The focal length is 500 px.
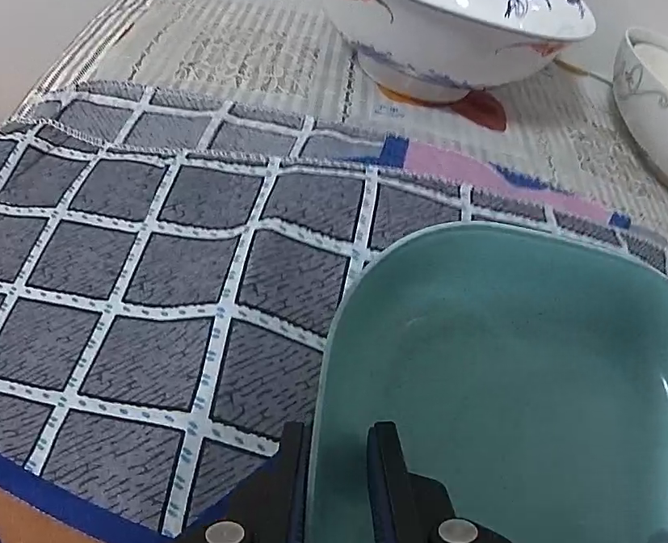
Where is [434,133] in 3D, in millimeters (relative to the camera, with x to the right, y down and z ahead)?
(55, -77, 264)

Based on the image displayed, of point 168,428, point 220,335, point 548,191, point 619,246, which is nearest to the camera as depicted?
point 168,428

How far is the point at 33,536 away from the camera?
0.102m

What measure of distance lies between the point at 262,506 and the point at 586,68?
1.427ft

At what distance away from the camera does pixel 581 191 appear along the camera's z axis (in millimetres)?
263

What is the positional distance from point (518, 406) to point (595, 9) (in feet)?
1.188

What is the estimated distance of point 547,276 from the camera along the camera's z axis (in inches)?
6.13

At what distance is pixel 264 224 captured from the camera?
184mm

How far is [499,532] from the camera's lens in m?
0.125

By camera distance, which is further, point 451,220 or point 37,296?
point 451,220

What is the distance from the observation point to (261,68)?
0.888ft

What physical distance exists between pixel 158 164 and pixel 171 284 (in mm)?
68

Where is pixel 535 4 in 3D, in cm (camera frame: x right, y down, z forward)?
(13.5, -18.4, 28.3)

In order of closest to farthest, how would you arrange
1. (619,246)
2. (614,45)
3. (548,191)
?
(619,246)
(548,191)
(614,45)

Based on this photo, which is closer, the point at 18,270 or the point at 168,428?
the point at 168,428

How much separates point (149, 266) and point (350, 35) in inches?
6.28

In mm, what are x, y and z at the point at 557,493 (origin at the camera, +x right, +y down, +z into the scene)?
(70, 68, 132)

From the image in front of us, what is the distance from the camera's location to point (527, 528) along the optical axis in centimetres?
12.6

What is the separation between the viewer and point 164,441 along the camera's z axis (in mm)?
126

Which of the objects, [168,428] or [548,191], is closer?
[168,428]

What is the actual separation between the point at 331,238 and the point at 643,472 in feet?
0.466

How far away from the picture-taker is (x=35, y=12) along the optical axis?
362 millimetres
